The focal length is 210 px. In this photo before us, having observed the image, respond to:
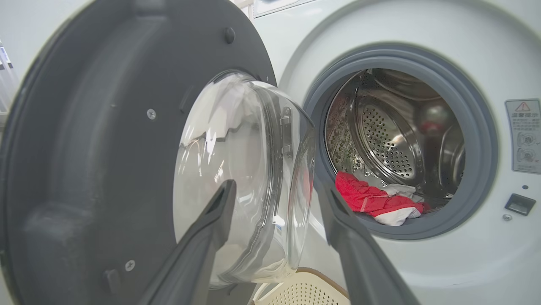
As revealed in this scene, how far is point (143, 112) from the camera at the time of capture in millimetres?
143

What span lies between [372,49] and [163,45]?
11.51 inches

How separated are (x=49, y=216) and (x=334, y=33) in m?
0.414

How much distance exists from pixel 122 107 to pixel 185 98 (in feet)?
0.180

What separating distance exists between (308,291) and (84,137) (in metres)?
0.603

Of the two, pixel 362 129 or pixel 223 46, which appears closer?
pixel 223 46

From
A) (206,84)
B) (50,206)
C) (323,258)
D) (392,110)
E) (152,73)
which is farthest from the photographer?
(392,110)

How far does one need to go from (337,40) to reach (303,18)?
7.8 centimetres

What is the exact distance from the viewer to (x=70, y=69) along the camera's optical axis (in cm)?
12.0

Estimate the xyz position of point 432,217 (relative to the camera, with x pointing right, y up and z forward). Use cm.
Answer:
(25.2, -7.6, 31.3)

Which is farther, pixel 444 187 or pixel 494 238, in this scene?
pixel 444 187

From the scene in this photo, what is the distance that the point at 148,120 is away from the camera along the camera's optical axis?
0.147 metres

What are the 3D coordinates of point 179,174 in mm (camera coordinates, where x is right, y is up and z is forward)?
(-76, -4, 173)

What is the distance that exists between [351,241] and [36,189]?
16.5 centimetres

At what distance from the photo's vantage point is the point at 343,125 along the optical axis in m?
0.739

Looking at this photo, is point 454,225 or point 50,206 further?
point 454,225

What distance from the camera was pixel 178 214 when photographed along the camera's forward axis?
0.175 metres

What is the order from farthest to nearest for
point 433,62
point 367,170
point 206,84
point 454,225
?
1. point 367,170
2. point 454,225
3. point 433,62
4. point 206,84

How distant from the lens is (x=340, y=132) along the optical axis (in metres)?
0.731

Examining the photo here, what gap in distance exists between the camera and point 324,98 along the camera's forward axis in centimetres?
43.9

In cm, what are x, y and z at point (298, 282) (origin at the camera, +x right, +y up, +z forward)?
(7.7, -30.5, 55.0)

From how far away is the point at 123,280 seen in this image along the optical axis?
13.4 cm

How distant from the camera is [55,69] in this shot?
0.114 meters
